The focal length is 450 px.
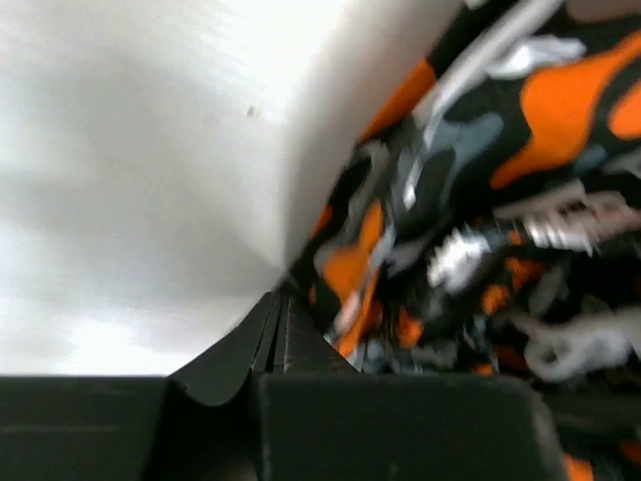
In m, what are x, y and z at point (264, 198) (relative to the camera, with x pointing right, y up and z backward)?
(-0.015, 0.011, -0.121)

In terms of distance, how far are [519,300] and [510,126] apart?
4.7cm

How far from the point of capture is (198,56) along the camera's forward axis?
0.09 m

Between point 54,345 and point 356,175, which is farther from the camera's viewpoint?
point 54,345

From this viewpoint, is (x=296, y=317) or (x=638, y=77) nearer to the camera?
(x=638, y=77)

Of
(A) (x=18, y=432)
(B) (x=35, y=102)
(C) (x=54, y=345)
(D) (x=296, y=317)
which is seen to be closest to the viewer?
(A) (x=18, y=432)

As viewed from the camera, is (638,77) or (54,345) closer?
(638,77)

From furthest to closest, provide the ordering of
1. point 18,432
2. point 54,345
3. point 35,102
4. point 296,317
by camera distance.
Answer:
1. point 54,345
2. point 296,317
3. point 35,102
4. point 18,432

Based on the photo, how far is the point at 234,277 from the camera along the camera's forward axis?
0.14 meters

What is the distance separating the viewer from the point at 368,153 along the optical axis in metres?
0.11

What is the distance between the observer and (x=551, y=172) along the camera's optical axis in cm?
10.7

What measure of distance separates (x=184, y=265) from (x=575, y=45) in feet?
0.36

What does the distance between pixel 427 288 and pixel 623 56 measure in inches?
2.49

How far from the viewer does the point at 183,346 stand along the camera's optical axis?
0.522 feet

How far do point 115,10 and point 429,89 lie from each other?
0.06 m

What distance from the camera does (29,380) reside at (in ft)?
0.11

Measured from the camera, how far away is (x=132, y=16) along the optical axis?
84mm

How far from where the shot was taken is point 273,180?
117 mm

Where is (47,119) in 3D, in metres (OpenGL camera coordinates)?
(-0.058, 0.026, -0.094)

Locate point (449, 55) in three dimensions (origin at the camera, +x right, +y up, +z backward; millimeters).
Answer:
(26, 38, -94)

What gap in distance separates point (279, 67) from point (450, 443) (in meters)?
0.09

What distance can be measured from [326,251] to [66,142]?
67 millimetres

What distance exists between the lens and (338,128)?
0.11 meters
